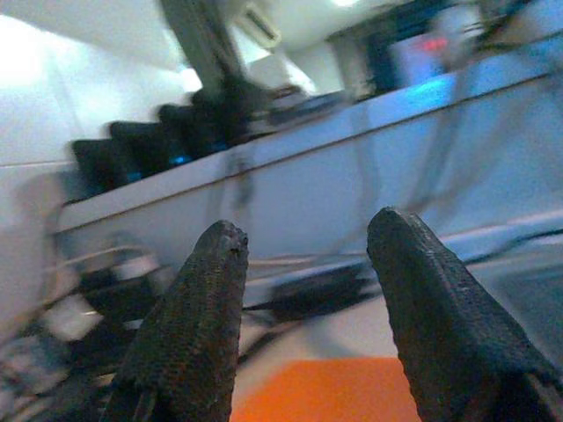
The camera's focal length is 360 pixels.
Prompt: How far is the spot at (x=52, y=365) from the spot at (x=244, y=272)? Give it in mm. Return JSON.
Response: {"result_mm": 580}

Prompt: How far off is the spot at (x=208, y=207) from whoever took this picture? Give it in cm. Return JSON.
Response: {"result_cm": 55}

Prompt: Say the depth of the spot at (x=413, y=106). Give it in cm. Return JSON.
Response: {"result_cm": 44}

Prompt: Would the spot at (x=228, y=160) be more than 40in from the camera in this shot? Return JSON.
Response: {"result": false}

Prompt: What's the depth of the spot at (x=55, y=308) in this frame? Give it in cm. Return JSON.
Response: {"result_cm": 47}

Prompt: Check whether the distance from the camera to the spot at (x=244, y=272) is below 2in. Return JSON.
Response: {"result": false}

